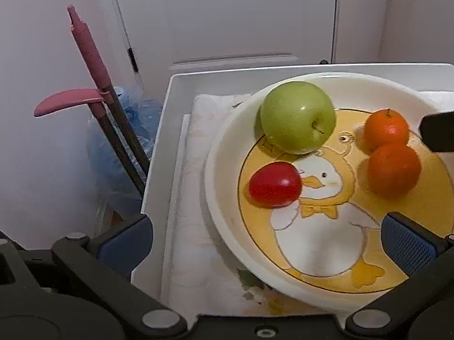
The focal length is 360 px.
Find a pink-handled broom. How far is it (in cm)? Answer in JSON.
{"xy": [95, 77], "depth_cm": 39.8}
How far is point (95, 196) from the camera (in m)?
1.021
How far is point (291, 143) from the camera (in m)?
0.250
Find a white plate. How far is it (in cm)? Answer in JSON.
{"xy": [223, 149], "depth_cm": 24.7}
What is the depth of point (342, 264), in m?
0.210
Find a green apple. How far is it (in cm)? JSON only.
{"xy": [298, 118], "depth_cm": 24.2}
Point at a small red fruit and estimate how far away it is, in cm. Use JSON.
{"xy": [275, 184], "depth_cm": 22.8}
